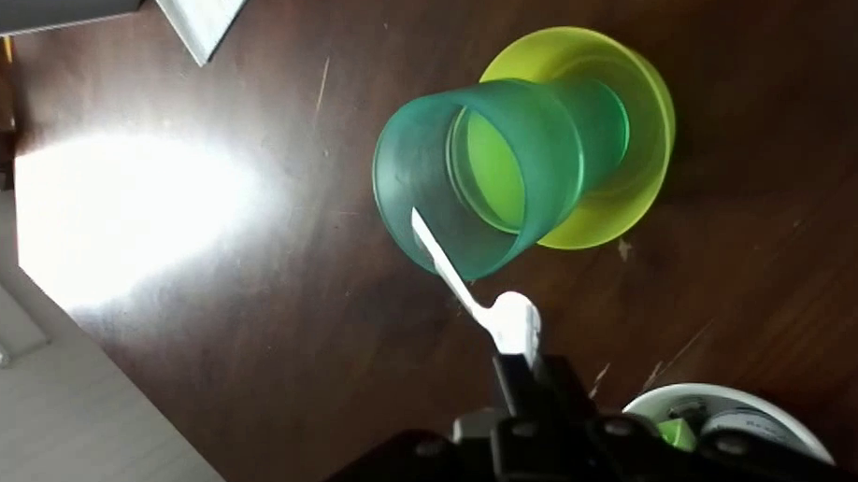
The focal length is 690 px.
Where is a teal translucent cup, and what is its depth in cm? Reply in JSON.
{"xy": [481, 173], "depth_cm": 37.7}
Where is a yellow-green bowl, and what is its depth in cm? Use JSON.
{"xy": [560, 51], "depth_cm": 38.1}
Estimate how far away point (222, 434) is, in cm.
87.9
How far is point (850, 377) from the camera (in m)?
0.388
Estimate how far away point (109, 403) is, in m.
1.667
